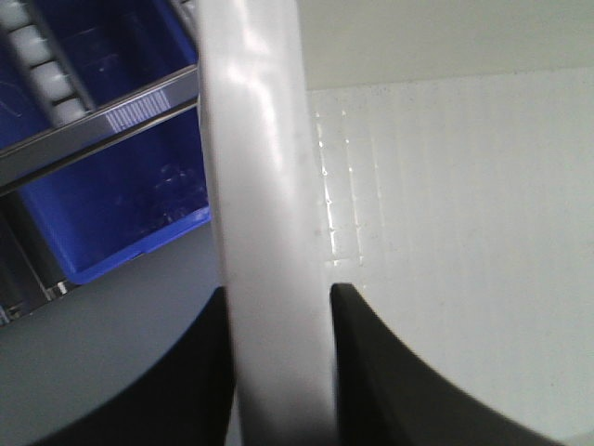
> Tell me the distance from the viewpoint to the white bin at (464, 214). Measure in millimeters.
306 mm
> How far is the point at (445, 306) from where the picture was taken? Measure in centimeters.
29.8 cm
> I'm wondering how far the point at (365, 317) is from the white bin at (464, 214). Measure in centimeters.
23.2 cm
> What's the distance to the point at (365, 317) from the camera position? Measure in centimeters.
9.8 cm
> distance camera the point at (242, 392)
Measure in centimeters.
8.2 cm
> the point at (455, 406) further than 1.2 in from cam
yes
